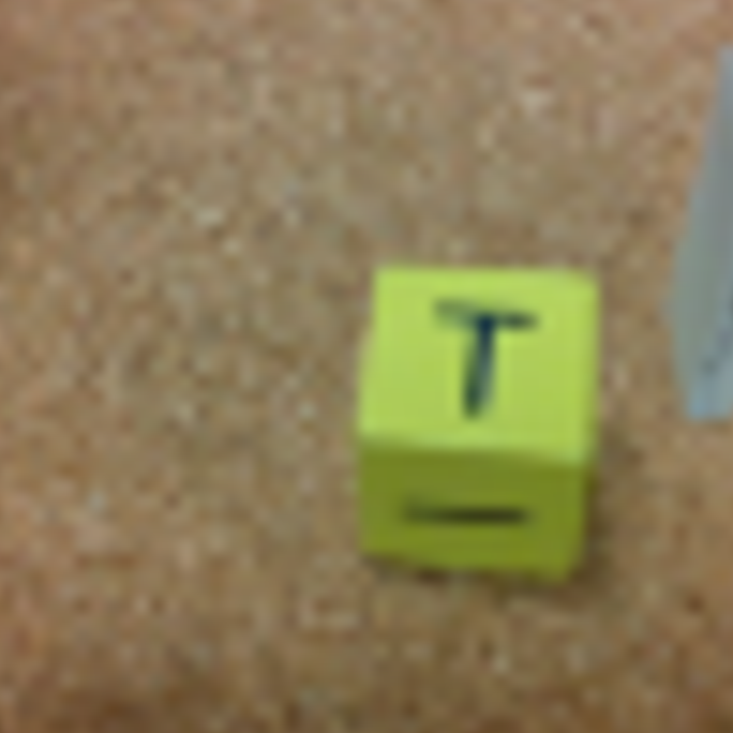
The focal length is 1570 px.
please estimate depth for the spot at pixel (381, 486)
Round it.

About 23 centimetres.

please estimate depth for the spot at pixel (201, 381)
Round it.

About 27 centimetres.

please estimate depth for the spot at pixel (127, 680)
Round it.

About 24 centimetres.

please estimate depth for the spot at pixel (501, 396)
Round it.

About 23 centimetres.

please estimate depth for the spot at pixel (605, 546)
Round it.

About 25 centimetres.

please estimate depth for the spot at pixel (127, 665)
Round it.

About 24 centimetres.

